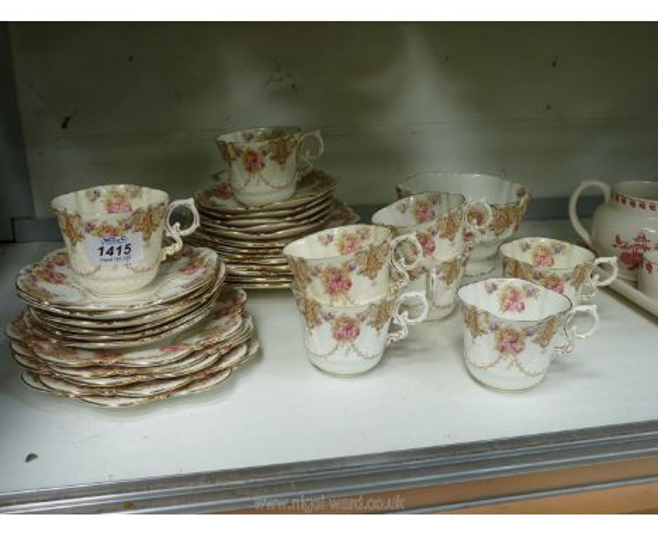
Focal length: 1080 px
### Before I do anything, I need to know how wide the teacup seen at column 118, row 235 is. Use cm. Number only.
9.2

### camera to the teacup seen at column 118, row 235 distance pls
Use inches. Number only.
28.9

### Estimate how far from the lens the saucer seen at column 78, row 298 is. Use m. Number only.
0.733

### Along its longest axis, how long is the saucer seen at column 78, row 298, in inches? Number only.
5.4

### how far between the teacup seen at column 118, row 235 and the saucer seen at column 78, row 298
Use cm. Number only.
5.1

